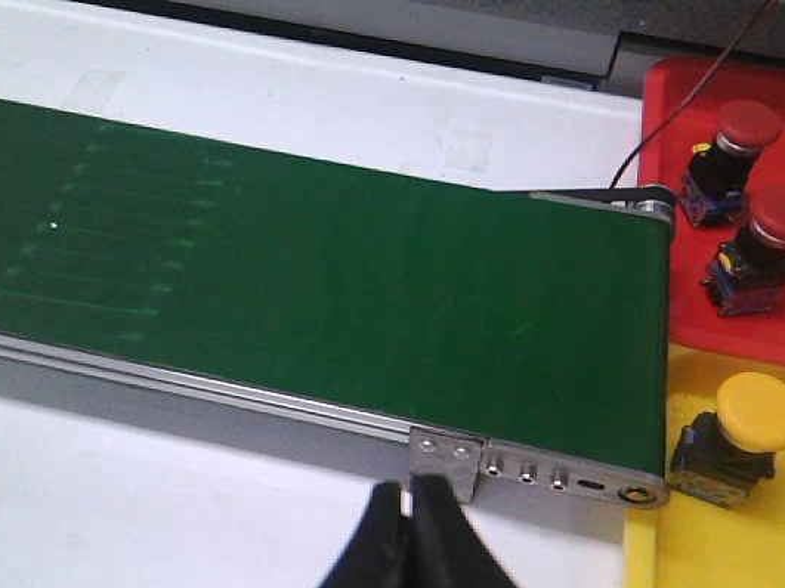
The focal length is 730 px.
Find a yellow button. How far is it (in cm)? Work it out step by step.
Pixel: (762, 417)
Opposite edges: (761, 374), (761, 451)
Size in pixels = 451 − 374 = 77 px
Real size ≈ 3.5 cm
Distance from the camera = focal length × real size ÷ size in pixels = 730 × 3.5 ÷ 77 = 33.2 cm
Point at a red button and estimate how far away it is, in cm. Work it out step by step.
Pixel: (750, 124)
Opposite edges: (720, 109), (776, 138)
Size in pixels = √((776 − 720)² + (138 − 109)²) = 63 px
Real size ≈ 3.5 cm
Distance from the camera = focal length × real size ÷ size in pixels = 730 × 3.5 ÷ 63 = 40.6 cm
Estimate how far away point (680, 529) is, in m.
0.365
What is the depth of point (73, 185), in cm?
38.9
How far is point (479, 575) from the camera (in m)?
0.083
